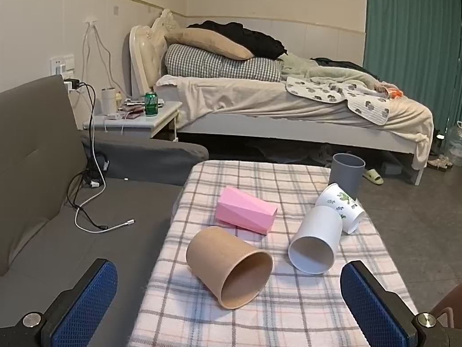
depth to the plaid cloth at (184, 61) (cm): 175.5
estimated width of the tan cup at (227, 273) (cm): 7.4
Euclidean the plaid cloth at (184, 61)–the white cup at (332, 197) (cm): 162.6
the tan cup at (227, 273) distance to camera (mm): 295
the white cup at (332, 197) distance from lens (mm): 477
